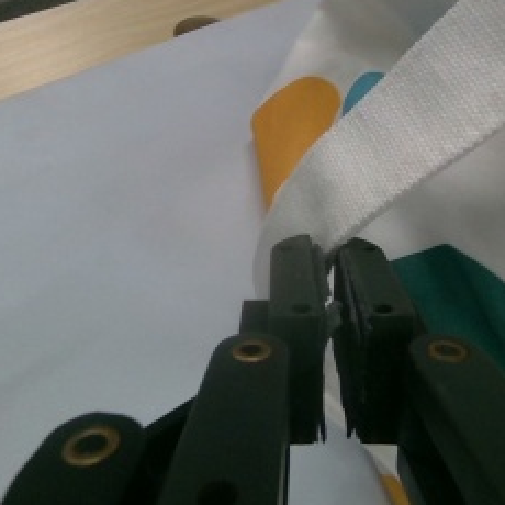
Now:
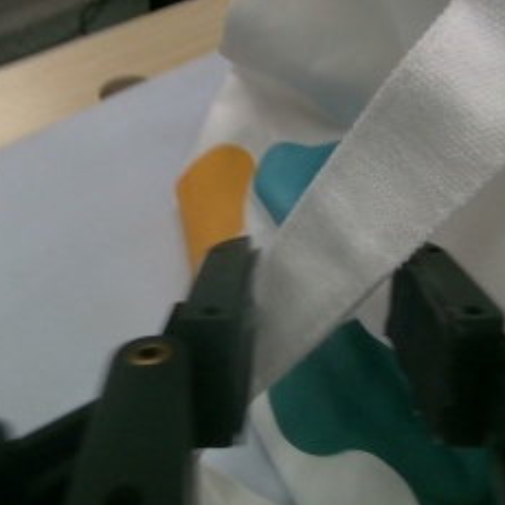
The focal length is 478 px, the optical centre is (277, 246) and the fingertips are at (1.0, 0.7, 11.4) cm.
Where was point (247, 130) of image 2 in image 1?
[332, 62]
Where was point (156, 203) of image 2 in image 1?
[232, 136]
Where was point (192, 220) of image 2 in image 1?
[269, 151]
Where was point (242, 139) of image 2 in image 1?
[327, 71]
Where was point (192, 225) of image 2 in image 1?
[268, 156]
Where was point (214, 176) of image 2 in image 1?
[294, 109]
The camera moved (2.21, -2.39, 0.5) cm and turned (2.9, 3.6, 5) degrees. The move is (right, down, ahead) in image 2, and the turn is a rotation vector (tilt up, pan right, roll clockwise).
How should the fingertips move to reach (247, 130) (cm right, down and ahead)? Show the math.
Same point in image 1: (332, 62)
Lens distortion: small
Corrected for the turn = (332, 62) rotated by (-2.9, -3.6, -5) degrees = (286, 87)
Disparity in y = 87 - 130 = -43 px
Pixels from centre = 87 - 246 = -159 px
Depth = (focal length * move down - pixels from centre * move ahead) / disparity = (478 * (-2.39) - (-159) * 0.5) / (-43) = (-1142.42 - (-79.5)) / (-43) = -1062.92 / (-43) = 24.7 cm
Right of the camera = (x - centre x) * depth / focal length = (247 - 277) * 24.7 / 478 = -1.6 cm
Down from the camera = (y - centre y) * depth / focal length = (130 - 246) * 24.7 / 478 = -6.0 cm
From the fingertips = (right, down, depth) - fingertips = (-1.6, -6.0, 24.7) - (1.0, 0.7, 11.4) = (-2.6, -6.7, 13.3) cm
Between the fingers? no
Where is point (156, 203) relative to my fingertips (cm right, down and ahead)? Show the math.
Same point in image 1: (232, 136)
Lens distortion: small
Corrected for the turn = (232, 136) rotated by (-2.9, -3.6, -5) degrees = (194, 166)
Disparity in x = 194 - 156 = 38 px
Pixels from centre = 194 - 277 = -83 px
Depth = (focal length * move right - pixels from centre * move ahead) / disparity = (478 * 2.21 - (-83) * 0.5) / 38 = (1056.38 - (-41.5)) / 38 = 1097.88 / 38 = 28.9 cm
Right of the camera = (x - centre x) * depth / focal length = (156 - 277) * 28.9 / 478 = -7.3 cm
Down from the camera = (y - centre y) * depth / focal length = (203 - 246) * 28.9 / 478 = -2.6 cm
From the fingertips = (right, down, depth) - fingertips = (-7.3, -2.6, 28.9) - (1.0, 0.7, 11.4) = (-8.3, -3.3, 17.5) cm
Between the fingers? no
